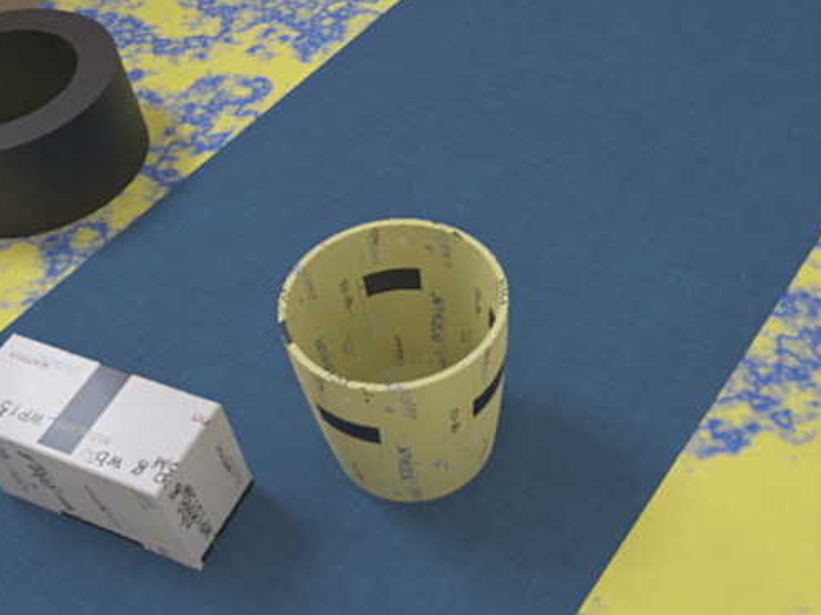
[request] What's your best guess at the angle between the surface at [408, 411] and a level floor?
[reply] 88 deg
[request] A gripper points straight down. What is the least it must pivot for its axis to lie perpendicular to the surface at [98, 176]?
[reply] 90 deg
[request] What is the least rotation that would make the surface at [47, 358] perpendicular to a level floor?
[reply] 90 deg
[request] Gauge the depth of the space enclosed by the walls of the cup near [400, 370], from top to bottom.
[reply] 7 cm
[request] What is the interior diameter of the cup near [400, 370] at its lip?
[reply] 7 cm
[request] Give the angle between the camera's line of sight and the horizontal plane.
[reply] 47 deg
